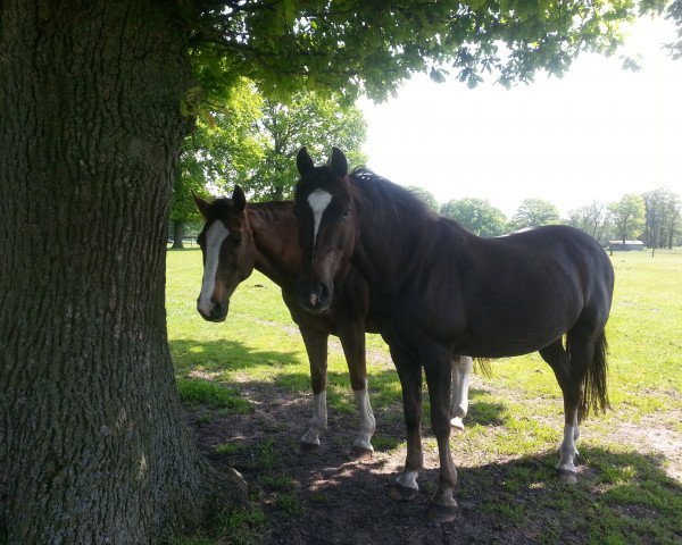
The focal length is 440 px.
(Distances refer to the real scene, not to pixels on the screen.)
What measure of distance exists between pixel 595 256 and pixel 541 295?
1134mm

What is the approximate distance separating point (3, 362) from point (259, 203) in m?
2.45

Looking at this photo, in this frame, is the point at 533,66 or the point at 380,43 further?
the point at 533,66

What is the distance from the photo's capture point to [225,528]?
3051 mm

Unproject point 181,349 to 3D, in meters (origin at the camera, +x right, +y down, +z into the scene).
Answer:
(-3.14, 1.51, 8.74)

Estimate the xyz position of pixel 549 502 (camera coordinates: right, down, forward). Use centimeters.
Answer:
(174, 192, 370)

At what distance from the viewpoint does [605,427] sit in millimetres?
5234

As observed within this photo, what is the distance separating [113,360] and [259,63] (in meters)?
2.70

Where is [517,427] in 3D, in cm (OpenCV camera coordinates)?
(207, 181, 520)

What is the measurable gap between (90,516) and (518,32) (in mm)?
4847

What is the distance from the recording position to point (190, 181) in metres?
27.4

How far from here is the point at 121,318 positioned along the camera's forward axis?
2.84 m

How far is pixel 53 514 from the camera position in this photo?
102 inches

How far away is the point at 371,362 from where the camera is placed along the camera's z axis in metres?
8.19

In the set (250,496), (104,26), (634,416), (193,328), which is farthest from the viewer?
(193,328)

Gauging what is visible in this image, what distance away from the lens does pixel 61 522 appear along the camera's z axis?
2586 mm

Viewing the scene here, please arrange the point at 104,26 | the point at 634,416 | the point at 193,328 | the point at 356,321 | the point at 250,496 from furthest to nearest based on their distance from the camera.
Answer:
the point at 193,328 → the point at 634,416 → the point at 356,321 → the point at 250,496 → the point at 104,26

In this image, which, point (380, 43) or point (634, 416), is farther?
point (634, 416)

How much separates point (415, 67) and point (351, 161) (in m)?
27.4

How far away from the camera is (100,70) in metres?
2.67

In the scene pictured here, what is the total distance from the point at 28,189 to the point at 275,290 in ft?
52.7

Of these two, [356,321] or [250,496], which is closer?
[250,496]

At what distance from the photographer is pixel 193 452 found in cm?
332
